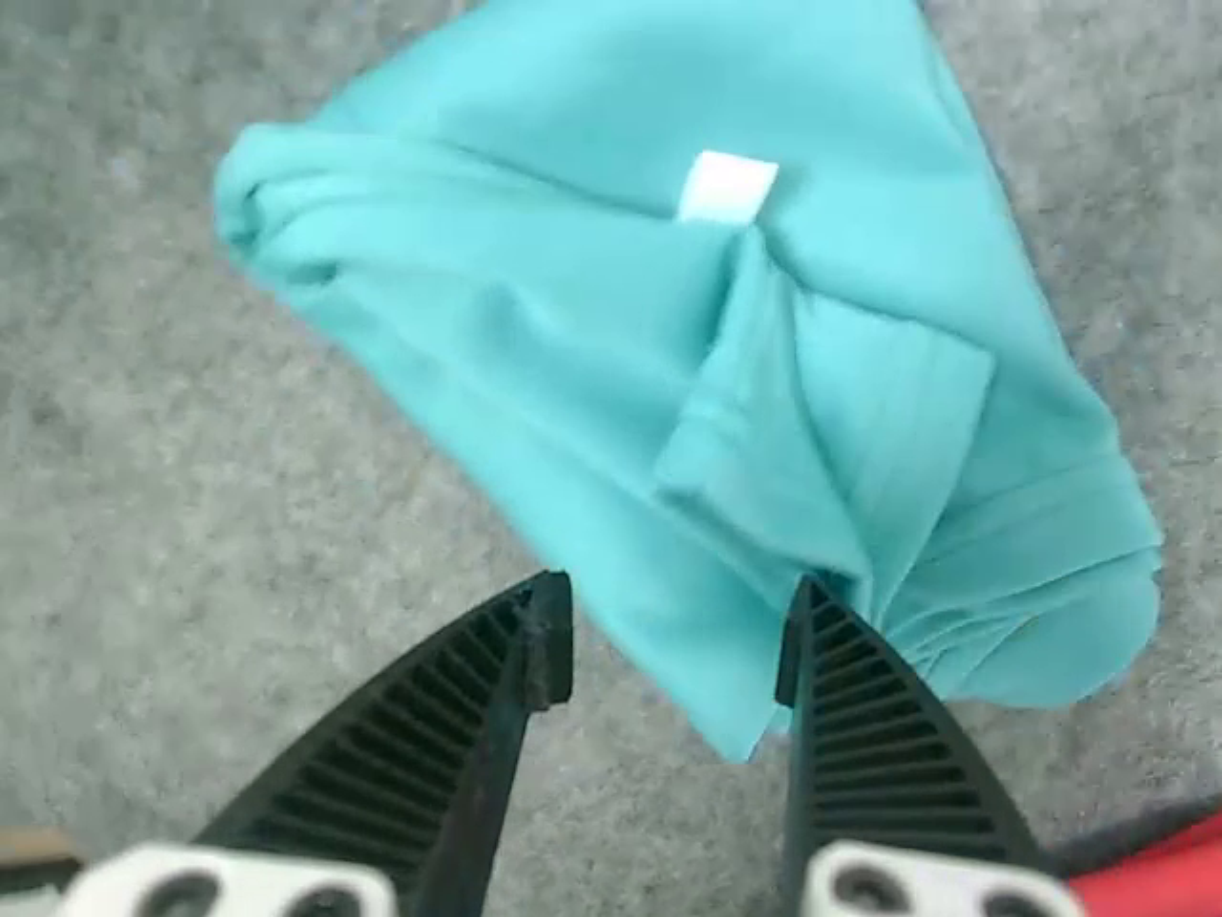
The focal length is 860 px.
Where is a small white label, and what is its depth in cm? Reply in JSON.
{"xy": [728, 184], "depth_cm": 16.4}
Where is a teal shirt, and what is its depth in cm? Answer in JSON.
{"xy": [669, 344], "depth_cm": 14.9}
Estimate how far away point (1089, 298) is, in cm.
19.7
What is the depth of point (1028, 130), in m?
0.183
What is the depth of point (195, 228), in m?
0.174
